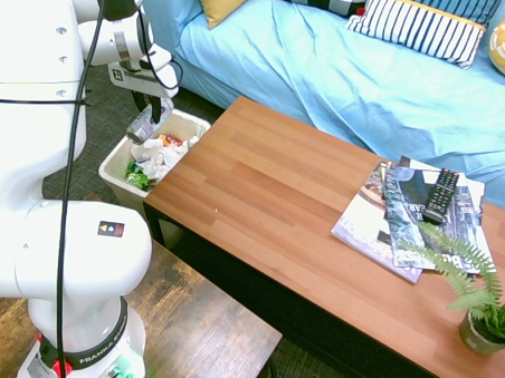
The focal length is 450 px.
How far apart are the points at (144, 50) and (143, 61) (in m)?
0.086
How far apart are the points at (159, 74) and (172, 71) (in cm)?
4.0
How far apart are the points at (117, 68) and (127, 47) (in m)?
0.210
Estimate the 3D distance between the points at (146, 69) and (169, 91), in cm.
7.4
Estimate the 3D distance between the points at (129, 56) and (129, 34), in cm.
5.0
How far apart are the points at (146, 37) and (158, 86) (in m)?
0.164
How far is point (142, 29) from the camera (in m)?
0.911
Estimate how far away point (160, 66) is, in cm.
102.2
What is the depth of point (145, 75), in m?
1.064
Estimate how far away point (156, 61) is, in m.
1.015
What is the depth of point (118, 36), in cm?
90.2
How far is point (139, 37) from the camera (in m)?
0.909
